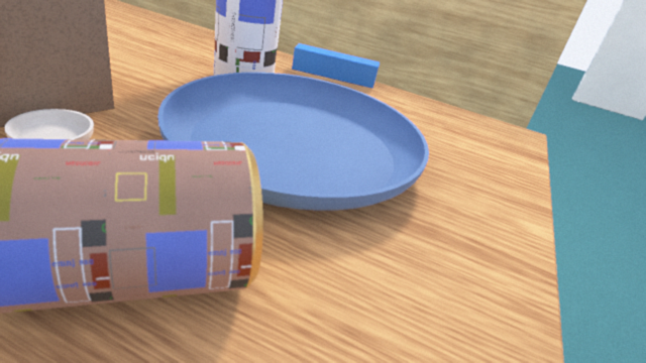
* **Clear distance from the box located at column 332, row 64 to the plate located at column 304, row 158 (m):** 0.088
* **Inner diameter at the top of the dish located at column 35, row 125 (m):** 0.050
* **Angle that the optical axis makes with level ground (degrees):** 32
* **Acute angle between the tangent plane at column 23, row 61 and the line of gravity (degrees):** 0
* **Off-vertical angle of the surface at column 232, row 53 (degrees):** 0
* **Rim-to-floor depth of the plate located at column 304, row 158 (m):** 0.023
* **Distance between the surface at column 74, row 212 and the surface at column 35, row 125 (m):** 0.204
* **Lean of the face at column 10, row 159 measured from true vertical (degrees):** 81
